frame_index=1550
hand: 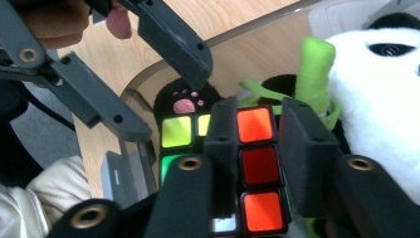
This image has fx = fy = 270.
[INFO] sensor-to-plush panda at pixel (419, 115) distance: 138 mm
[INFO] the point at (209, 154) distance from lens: 78 mm
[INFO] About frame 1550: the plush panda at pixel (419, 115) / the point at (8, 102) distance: 496 mm
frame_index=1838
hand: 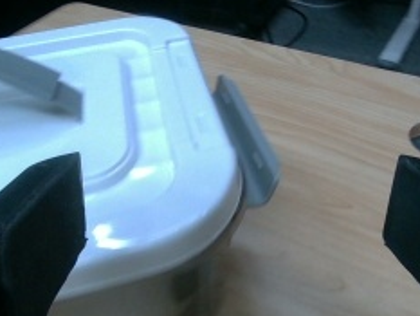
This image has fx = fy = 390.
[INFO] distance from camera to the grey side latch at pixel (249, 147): 199 mm
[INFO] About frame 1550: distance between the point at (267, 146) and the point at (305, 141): 48 mm
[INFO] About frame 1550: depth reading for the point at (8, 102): 421 mm
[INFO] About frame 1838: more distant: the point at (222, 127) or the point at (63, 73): the point at (63, 73)
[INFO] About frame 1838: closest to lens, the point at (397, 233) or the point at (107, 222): the point at (397, 233)
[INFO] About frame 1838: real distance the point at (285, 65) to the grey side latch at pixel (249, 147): 261 mm
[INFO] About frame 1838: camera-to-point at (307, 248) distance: 274 mm
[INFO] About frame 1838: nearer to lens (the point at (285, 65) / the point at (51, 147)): the point at (51, 147)
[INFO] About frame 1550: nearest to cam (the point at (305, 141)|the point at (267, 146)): the point at (305, 141)
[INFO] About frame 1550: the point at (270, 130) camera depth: 130 mm
